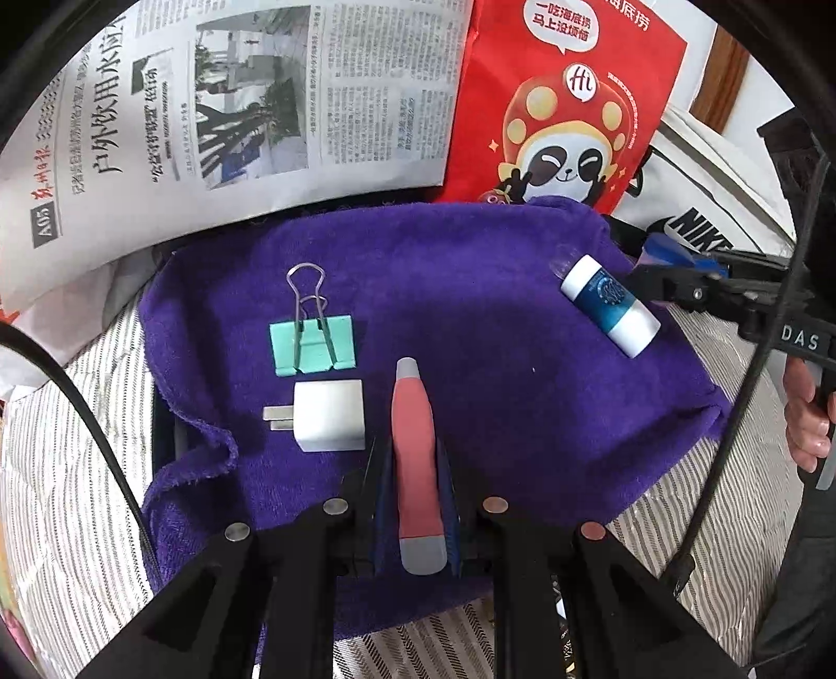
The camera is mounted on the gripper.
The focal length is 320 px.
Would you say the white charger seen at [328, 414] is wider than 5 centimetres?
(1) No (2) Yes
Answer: (1)
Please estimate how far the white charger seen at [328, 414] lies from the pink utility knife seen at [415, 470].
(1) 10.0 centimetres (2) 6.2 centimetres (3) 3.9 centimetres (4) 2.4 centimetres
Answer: (3)
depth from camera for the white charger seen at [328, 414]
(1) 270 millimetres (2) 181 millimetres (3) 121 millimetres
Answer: (3)
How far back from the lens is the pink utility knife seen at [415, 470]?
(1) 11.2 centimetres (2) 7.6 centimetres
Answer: (1)
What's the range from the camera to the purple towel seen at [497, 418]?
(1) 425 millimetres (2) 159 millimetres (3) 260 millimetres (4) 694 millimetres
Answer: (2)
